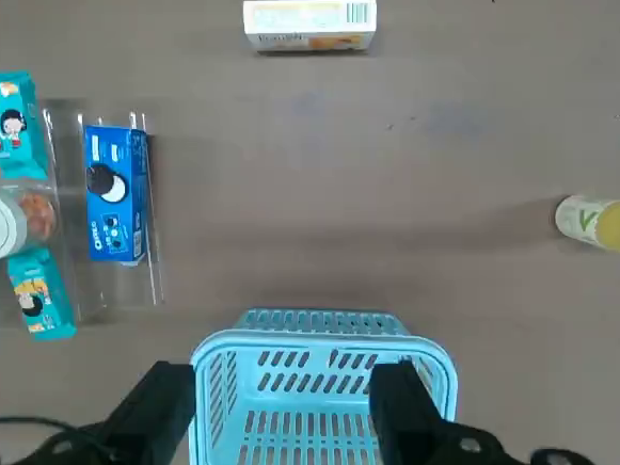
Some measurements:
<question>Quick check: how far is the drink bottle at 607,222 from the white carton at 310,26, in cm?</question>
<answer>43.7 cm</answer>
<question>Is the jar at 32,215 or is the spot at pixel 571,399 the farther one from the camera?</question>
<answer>the spot at pixel 571,399</answer>
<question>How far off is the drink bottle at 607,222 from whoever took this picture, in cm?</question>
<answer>50.7 cm</answer>
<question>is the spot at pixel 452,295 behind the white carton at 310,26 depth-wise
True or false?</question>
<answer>true</answer>
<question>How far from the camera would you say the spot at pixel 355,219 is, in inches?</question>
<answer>24.6 in</answer>
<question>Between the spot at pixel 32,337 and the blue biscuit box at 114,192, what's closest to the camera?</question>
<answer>the blue biscuit box at 114,192</answer>
